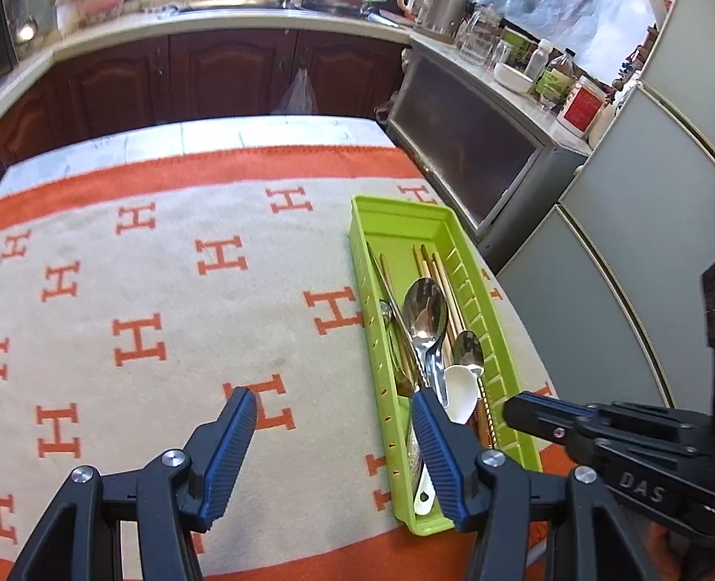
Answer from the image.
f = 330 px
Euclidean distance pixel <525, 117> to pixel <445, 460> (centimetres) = 73.1
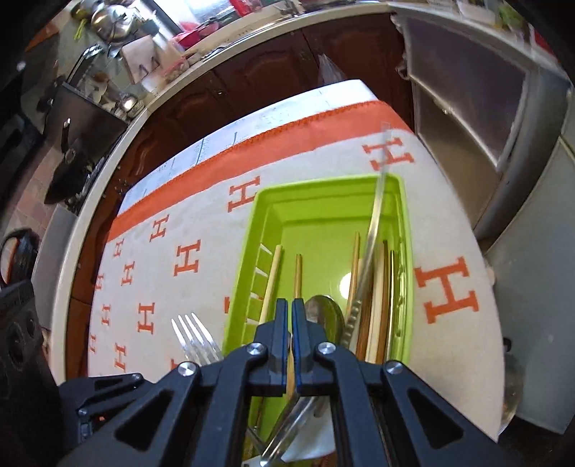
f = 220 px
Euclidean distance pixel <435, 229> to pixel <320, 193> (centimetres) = 10.3
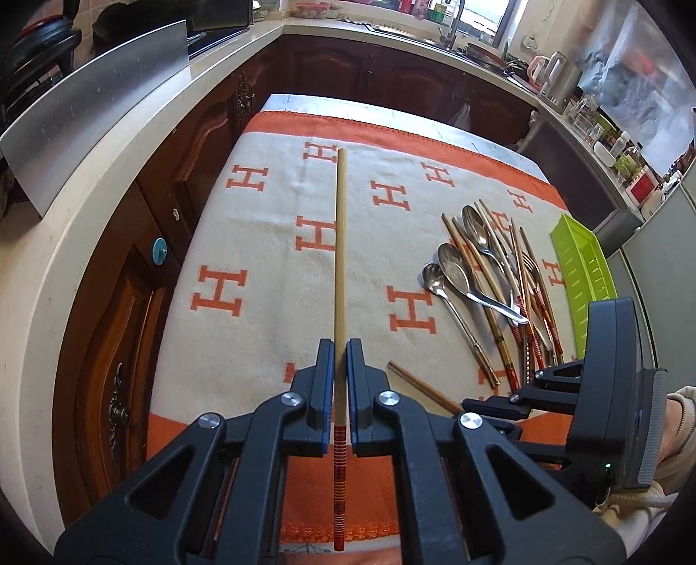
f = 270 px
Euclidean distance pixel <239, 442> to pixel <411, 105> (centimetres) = 112.4
